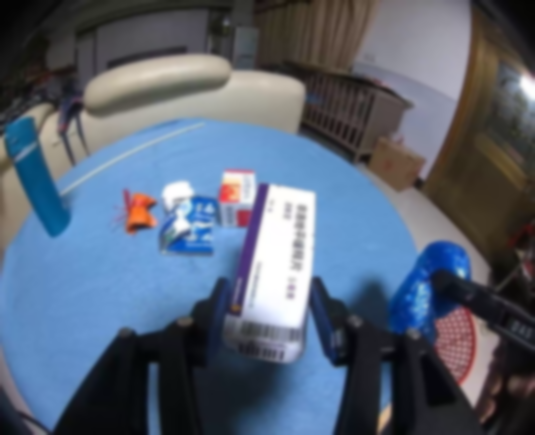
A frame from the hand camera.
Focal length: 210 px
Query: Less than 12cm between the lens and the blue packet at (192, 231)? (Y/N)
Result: N.
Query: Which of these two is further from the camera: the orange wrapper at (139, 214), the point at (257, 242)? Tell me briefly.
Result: Looks like the orange wrapper at (139, 214).
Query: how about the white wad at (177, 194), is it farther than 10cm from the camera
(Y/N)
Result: Y.
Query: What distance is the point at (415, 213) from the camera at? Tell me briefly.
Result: 148.5cm, roughly.
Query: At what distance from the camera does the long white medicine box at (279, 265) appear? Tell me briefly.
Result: About 12.0cm.
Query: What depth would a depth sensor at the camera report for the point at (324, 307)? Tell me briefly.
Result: 8.8cm, roughly.
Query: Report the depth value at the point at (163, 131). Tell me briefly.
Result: 52.6cm from the camera.
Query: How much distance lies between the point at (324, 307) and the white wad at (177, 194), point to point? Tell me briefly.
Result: About 24.2cm.
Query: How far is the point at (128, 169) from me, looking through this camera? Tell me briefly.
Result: 37.6cm, roughly.
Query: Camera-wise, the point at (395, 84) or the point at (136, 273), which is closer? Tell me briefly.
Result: The point at (136, 273), by the look of it.
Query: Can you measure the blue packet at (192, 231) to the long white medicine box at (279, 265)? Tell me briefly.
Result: Best guess: 18.5cm.
